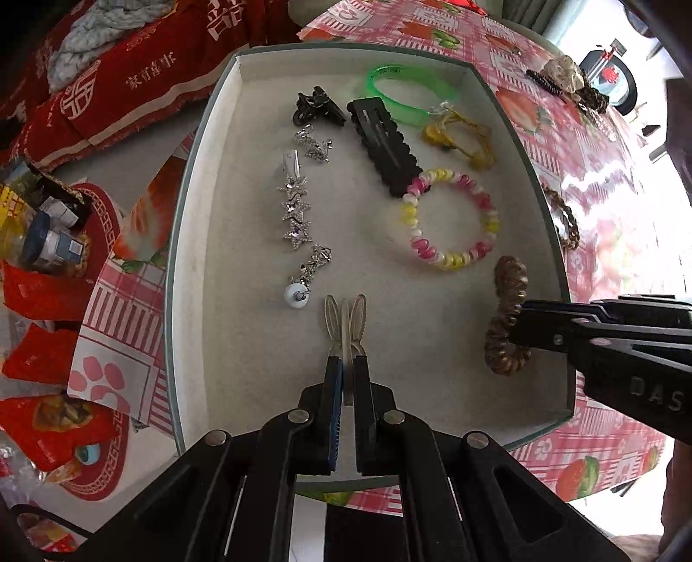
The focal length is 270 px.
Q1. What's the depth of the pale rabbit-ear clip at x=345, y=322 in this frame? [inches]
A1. 5.3 in

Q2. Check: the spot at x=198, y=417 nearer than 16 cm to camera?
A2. yep

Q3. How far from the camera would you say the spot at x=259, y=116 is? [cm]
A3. 15.7 cm

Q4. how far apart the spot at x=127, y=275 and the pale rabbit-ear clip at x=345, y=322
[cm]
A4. 13.3 cm

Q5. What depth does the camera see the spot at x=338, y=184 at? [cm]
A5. 14.8 cm

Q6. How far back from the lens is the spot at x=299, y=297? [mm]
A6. 129 mm

